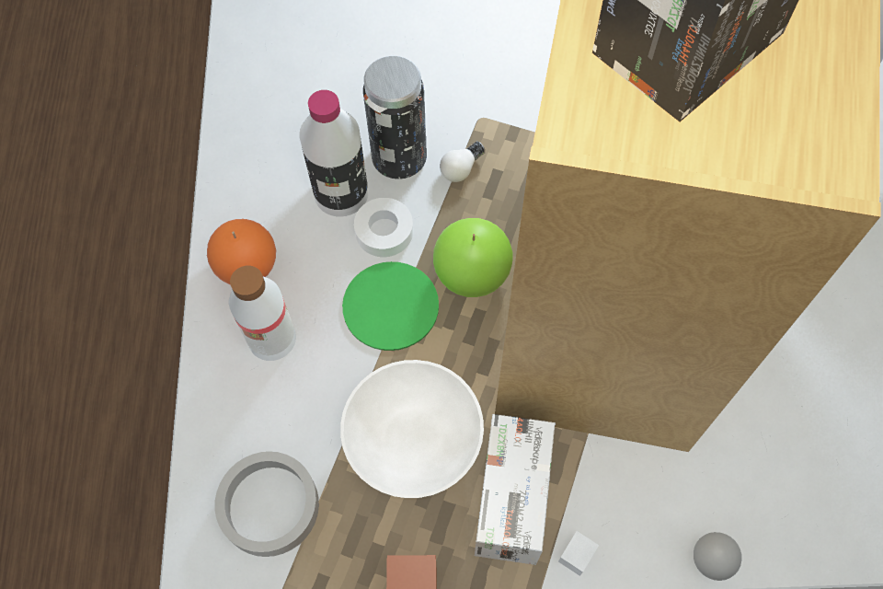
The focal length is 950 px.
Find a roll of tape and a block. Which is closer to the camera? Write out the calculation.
Roll of tape: pixel (376, 213), depth: about 103.1 cm
Block: pixel (579, 553), depth: about 86.6 cm
Depths: 86.6 < 103.1
Answer: block
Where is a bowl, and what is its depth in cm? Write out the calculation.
Location: (411, 429)
Opposite edges: (340, 428), (483, 428)
Size in the image = 483 - 340 = 143 px
Actual size: about 13.6 cm
Depth = focal length * actual size / size in the image = 950 * 13.6 / 143 = 90.3 cm
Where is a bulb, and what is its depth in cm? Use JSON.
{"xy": [460, 162], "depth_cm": 103.5}
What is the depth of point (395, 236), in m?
1.013
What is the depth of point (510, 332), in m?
0.754
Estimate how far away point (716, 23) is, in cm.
46.7
